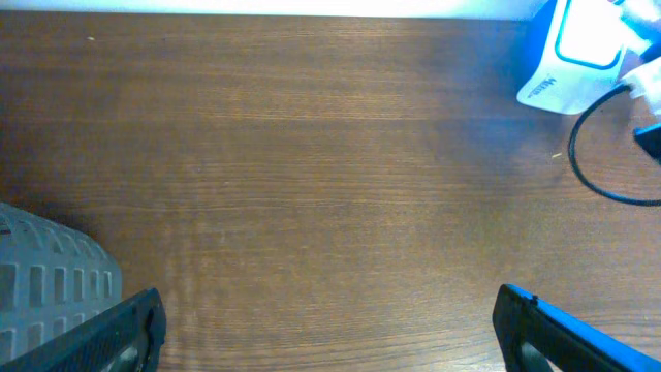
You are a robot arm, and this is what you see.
Along the gripper's forward direction, how far do the fingertips have left to the gray slotted basket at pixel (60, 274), in centimeters? Answer in a sentence.

In the pointing direction, the distance still to close between the jaws and the gray slotted basket is 10.9 cm.

distance left right from fingers to the gray slotted basket, in centimeters? Answer in a sentence.

The off-center distance of the gray slotted basket from the gripper centerline is 18.9 cm left.

